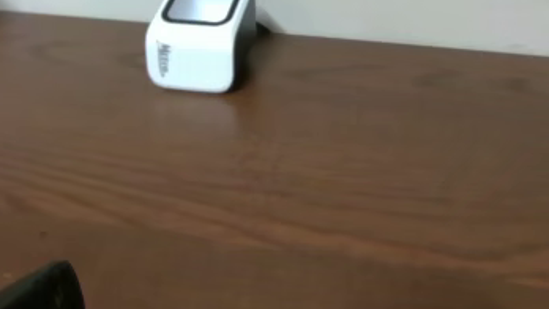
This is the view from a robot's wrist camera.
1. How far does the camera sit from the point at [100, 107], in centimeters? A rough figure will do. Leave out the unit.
50
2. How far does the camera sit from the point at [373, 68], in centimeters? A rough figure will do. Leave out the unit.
55
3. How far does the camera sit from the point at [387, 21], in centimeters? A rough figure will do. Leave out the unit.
59
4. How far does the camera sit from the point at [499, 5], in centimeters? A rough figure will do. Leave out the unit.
54
